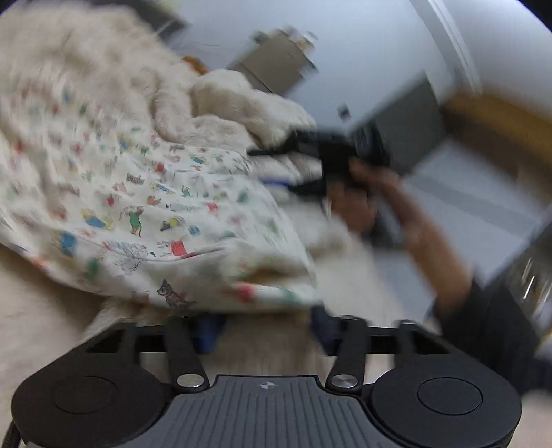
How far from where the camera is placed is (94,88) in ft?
1.02

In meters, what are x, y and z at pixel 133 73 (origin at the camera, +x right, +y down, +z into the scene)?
(-0.314, -0.404, 0.444)

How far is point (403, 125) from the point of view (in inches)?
76.45

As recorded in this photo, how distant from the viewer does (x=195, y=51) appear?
144.1 cm

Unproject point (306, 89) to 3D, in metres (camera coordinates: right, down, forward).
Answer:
(0.305, -1.223, 1.738)

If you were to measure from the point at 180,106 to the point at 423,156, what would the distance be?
8.225 feet

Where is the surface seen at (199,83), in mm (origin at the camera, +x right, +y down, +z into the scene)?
(-186, -448, 594)

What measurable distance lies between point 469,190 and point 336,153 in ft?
6.86

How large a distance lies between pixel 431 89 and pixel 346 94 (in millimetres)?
917

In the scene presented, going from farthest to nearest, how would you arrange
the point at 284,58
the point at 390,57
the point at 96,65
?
the point at 390,57 > the point at 284,58 > the point at 96,65

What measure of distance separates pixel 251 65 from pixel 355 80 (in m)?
0.95

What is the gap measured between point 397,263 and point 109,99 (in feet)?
7.04

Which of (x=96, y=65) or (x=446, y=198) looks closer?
(x=96, y=65)

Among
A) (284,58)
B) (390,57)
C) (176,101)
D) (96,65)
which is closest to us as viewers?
(96,65)

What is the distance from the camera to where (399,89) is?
1763mm

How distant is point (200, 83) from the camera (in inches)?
23.12

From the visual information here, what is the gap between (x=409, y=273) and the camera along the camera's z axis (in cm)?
182.5

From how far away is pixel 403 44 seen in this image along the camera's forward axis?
1484 mm

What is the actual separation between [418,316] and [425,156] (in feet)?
5.20

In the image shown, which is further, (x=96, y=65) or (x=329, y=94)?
(x=329, y=94)

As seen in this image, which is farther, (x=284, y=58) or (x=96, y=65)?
(x=284, y=58)

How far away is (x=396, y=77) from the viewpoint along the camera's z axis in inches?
66.54

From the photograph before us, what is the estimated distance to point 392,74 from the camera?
1.68 m
